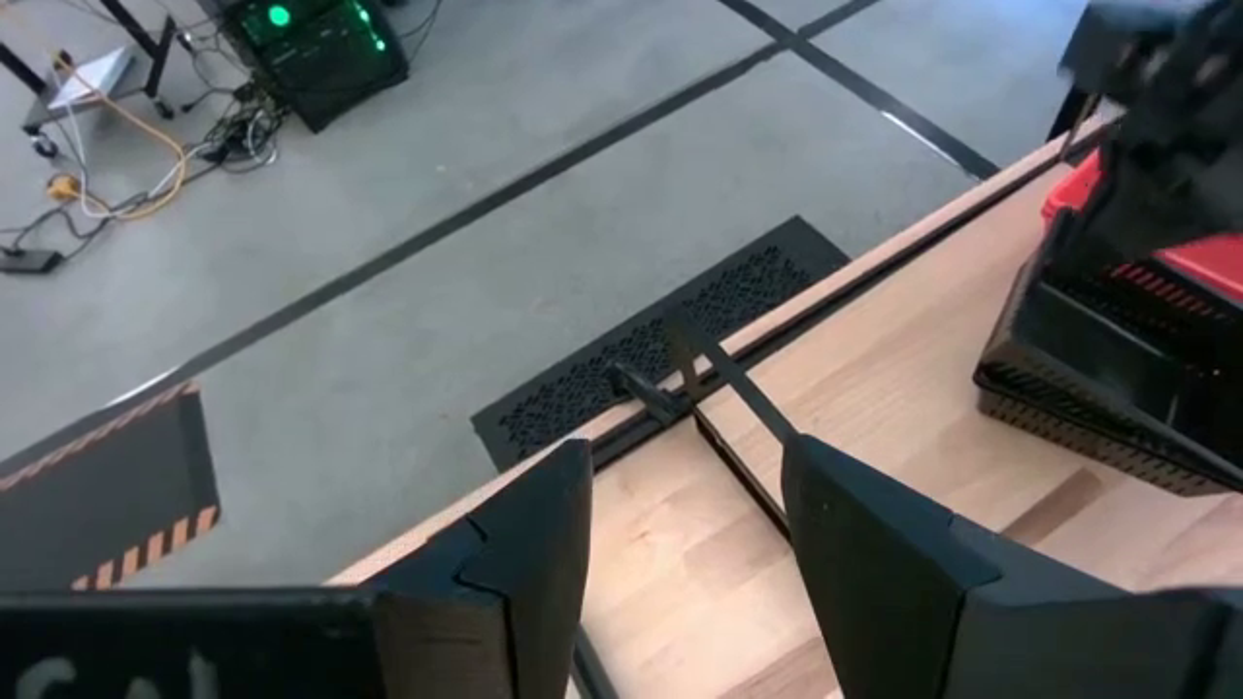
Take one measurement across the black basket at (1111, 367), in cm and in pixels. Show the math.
Real span: about 12.6 cm
Edges: (1097, 456), (1176, 270)
Apparent span = sqrt((1176 - 1097)^2 + (456 - 270)^2) = 202 px
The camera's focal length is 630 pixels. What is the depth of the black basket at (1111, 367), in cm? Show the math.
Distance = focal length * real span / apparent span = 630 * 12.6 / 202 = 39.3 cm
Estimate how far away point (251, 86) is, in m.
2.552
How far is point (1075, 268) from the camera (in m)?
0.363
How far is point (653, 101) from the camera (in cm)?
213.6
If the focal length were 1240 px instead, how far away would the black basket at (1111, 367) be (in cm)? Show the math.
Distance = focal length * real span / apparent span = 1240 * 12.6 / 202 = 77.3 cm
